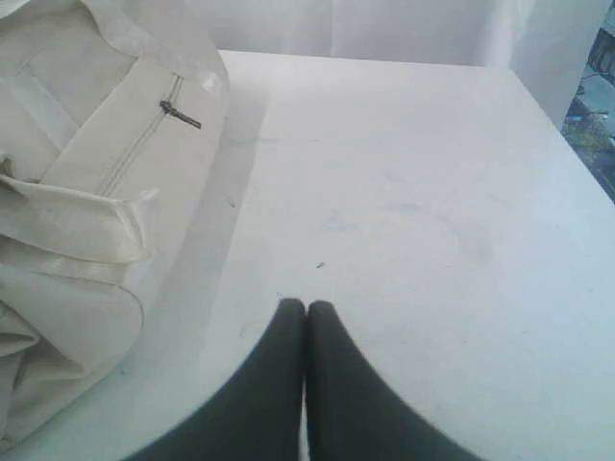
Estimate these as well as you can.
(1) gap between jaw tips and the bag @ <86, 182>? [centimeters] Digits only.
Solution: 22.0
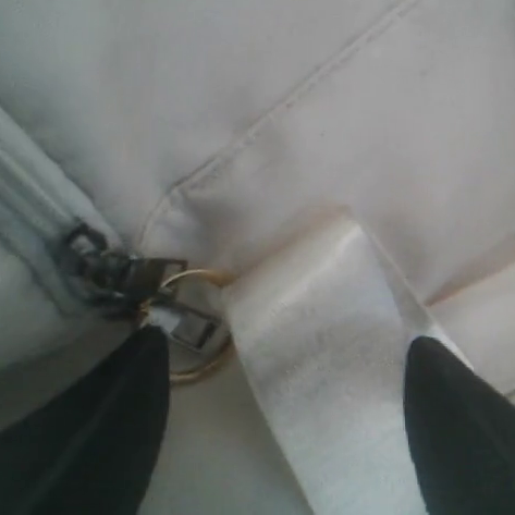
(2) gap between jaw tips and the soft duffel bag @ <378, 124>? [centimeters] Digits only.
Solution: 6.5
